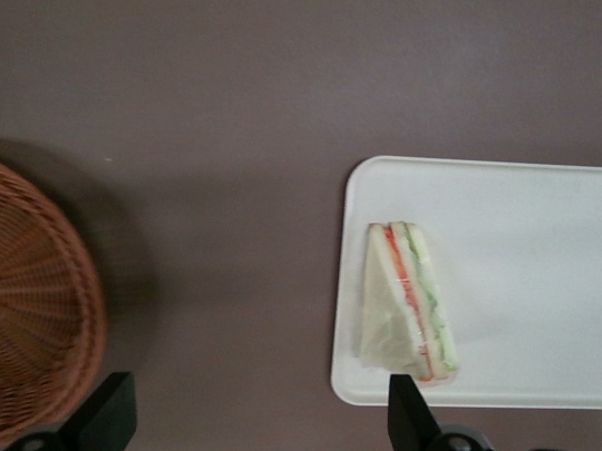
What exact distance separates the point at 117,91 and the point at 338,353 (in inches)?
13.01

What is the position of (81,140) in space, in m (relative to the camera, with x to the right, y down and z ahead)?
(-0.200, -0.077, 0.395)

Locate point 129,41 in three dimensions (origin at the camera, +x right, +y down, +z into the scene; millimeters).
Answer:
(-149, -160, 379)

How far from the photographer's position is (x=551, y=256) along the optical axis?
440 millimetres

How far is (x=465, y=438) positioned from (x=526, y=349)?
16.66 inches

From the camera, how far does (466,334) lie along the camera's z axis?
456 millimetres

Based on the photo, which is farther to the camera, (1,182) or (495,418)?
(495,418)

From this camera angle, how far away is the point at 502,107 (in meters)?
0.41

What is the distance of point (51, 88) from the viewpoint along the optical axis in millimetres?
384

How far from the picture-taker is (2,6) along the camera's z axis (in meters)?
0.37

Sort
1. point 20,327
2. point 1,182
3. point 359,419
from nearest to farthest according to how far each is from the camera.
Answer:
point 1,182
point 20,327
point 359,419

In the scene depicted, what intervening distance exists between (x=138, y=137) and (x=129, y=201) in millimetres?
60

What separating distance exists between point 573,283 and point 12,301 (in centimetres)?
56.3

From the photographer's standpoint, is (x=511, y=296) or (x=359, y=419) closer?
(x=511, y=296)

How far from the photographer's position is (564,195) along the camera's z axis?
426 mm

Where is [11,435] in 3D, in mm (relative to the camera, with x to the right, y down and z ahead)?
(-274, 200, 397)

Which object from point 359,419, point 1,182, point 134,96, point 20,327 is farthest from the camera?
point 359,419

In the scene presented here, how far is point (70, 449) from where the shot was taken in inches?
4.25

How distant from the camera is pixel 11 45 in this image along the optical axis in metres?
0.38

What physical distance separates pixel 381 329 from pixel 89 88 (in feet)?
1.12

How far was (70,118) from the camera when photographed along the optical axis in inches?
15.37

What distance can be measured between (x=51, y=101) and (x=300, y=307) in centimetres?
30.1
